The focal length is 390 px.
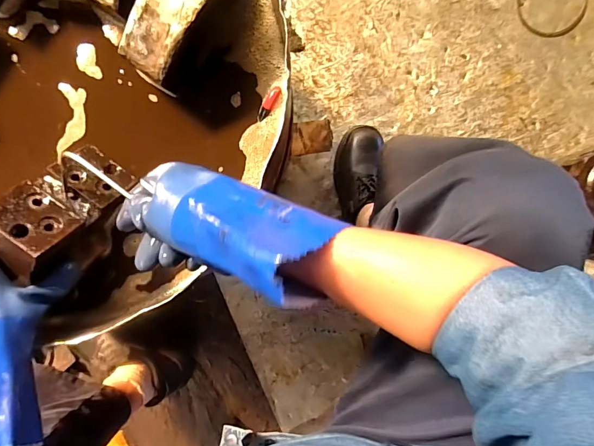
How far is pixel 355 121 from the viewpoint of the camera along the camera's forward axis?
748mm

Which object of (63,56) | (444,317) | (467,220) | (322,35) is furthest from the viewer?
(322,35)

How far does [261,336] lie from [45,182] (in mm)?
478

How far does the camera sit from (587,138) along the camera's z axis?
750 millimetres

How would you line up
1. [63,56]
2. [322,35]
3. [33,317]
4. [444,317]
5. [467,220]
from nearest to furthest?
1. [444,317]
2. [467,220]
3. [33,317]
4. [63,56]
5. [322,35]

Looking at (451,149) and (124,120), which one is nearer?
(451,149)

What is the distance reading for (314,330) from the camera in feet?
2.48

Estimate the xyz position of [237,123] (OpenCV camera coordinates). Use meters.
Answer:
(-0.071, -0.119, 0.471)

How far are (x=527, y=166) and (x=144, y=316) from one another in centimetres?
64.2

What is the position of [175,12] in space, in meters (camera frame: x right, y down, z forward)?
(-0.121, -0.209, 0.392)

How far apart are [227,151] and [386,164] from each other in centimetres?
21.3

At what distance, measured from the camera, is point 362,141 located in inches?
28.18

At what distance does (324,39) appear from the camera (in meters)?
0.75

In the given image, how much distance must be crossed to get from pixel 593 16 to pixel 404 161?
23.74 inches

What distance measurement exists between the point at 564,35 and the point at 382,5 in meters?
0.35

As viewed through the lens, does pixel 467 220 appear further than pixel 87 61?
No

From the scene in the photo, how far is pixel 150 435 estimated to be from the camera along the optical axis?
0.76 metres

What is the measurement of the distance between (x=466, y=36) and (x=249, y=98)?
1.731 ft

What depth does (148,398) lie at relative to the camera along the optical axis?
2.114 feet

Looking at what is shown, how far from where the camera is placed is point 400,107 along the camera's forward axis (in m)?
0.76

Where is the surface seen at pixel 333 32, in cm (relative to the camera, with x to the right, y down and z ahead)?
(6.7, -35.8, 74.8)

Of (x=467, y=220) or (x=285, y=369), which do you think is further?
(x=285, y=369)

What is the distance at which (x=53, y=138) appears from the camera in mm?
454
